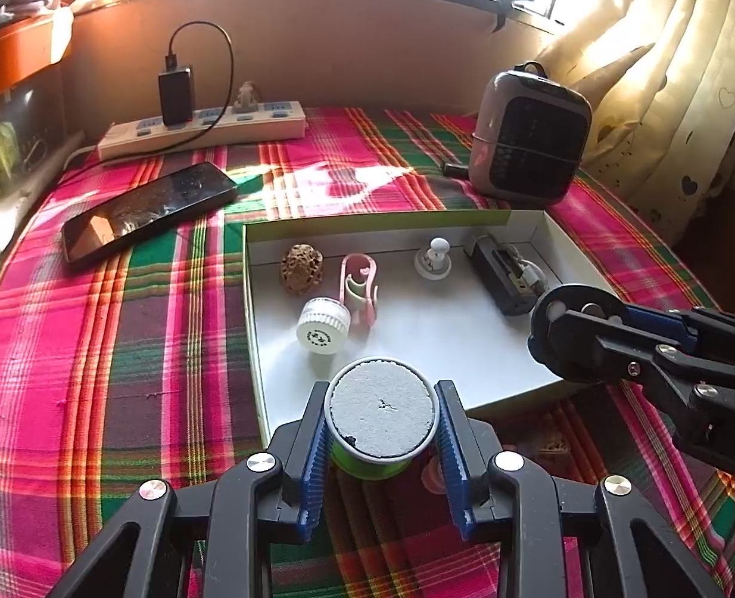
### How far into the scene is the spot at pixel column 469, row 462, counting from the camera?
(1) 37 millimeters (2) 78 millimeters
2

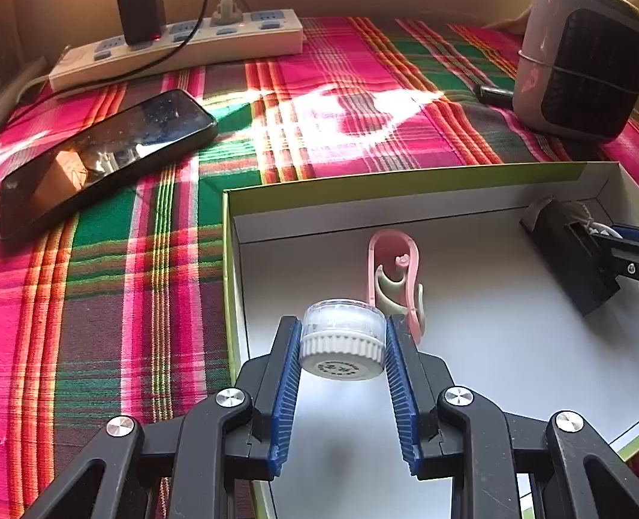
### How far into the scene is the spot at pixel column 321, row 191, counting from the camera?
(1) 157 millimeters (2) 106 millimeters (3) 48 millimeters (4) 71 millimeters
1

